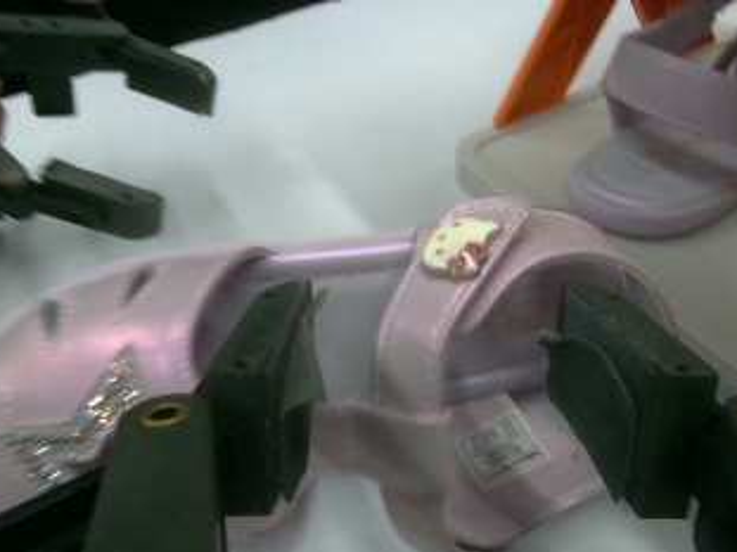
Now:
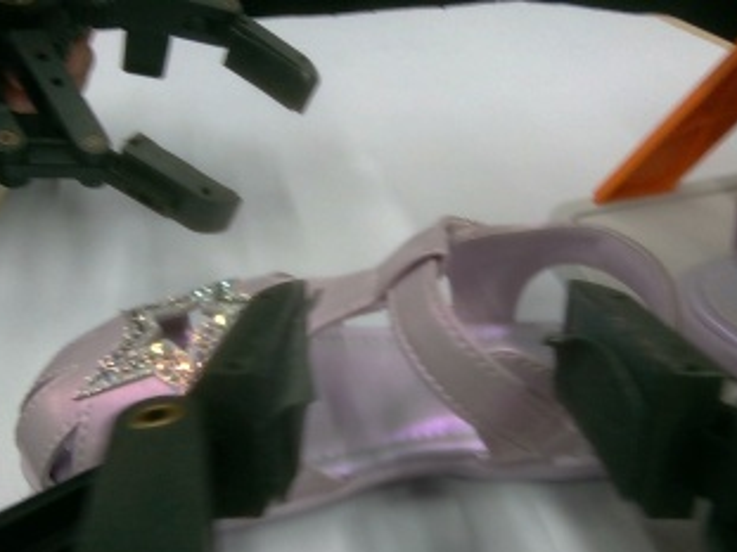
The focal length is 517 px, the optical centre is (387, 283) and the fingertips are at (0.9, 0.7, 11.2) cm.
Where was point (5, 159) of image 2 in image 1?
out of view
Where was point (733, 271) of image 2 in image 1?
[615, 149]
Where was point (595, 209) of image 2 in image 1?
[498, 134]
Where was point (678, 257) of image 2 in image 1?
[573, 154]
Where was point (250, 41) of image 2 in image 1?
[143, 59]
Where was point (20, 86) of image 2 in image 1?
out of view
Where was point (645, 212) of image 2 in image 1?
[543, 126]
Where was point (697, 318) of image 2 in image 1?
[590, 194]
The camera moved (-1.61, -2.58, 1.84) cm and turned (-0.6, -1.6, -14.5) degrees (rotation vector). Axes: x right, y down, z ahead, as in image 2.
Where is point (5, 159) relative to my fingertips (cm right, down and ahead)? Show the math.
Match in image 1: out of view, so can't triangulate
Depth: about 14.9 cm
Right of the camera = (x - centre x) * depth / focal length = (5 - 387) * 14.9 / 517 = -11.0 cm
Down from the camera = (y - centre y) * depth / focal length = (159 - 283) * 14.9 / 517 = -3.6 cm
Offset = (right, down, depth) - fingertips = (-11.0, -3.6, 14.9) - (0.9, 0.7, 11.2) = (-11.9, -4.3, 3.7) cm
Between the fingers? no
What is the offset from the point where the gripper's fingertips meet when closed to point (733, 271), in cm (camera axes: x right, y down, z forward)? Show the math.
Match in image 1: (615, 149)
Lens distortion: small
Without the rotation = (615, 149) rotated by (0.6, 1.6, 14.5) degrees = (660, 206)
Disparity in x = 660 - 733 = -73 px
Pixels from centre = 660 - 387 = 273 px
Depth = (focal length * move right - pixels from centre * move ahead) / disparity = (517 * (-1.61) - 273 * 1.84) / (-73) = (-832.37 - 502.32) / (-73) = -1334.69 / (-73) = 18.3 cm
Right of the camera = (x - centre x) * depth / focal length = (733 - 387) * 18.3 / 517 = 12.2 cm
Down from the camera = (y - centre y) * depth / focal length = (271 - 283) * 18.3 / 517 = -0.4 cm
Offset = (right, down, depth) - fingertips = (12.2, -0.4, 18.3) - (0.9, 0.7, 11.2) = (11.3, -1.1, 7.1) cm
Between the fingers? no
